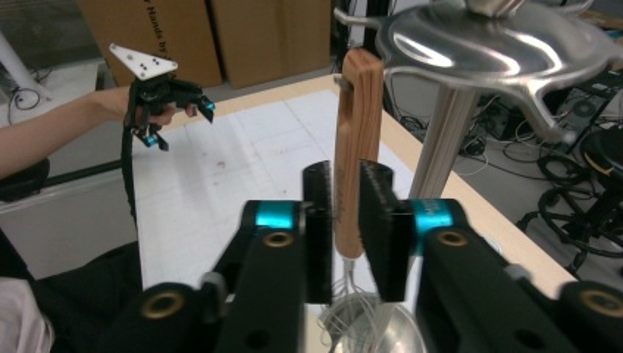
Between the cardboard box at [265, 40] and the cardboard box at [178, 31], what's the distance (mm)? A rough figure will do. around 506 mm
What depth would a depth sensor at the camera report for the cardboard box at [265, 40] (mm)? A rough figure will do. around 1998 mm
